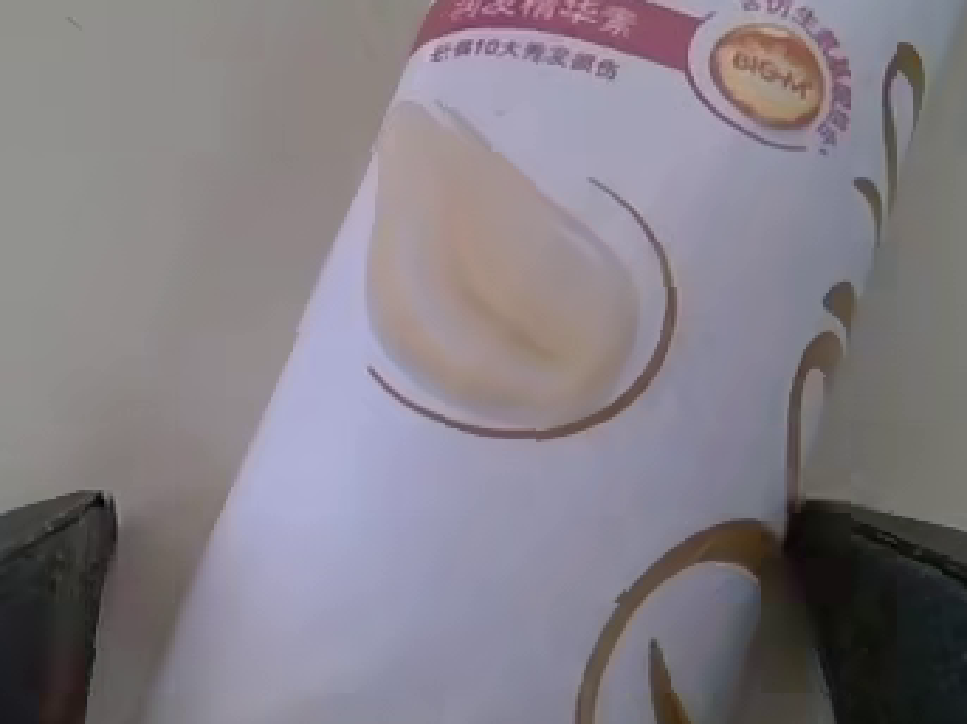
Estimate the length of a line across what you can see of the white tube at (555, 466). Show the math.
Physical size ≈ 4.1 cm
Endpoints: (283, 377), (773, 538)
Apparent size = √((773 - 283)² + (538 - 377)²) = 516 px
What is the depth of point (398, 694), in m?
0.079
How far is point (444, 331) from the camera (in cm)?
8.7
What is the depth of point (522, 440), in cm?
8.4
